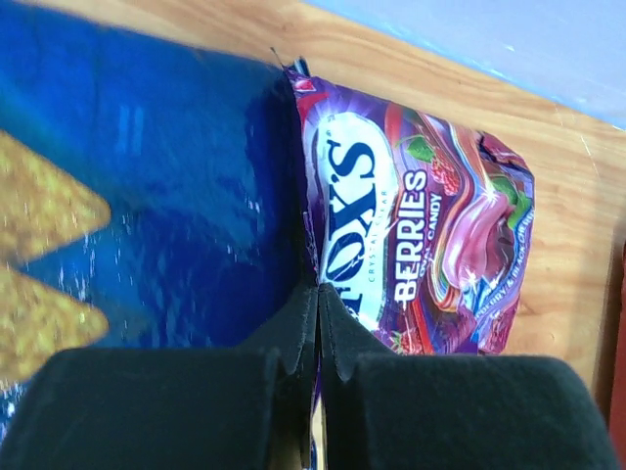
### Find which of point column 64, row 275 and point column 504, row 76 lies farther from the camera.
point column 504, row 76

### Could you estimate how far point column 447, row 80 is from the camera? A rough figure will do.
about 21 centimeters

### Based on this photo, what's the distance between point column 526, row 19 and point column 292, row 317? A rough figure will do.
about 17 centimeters

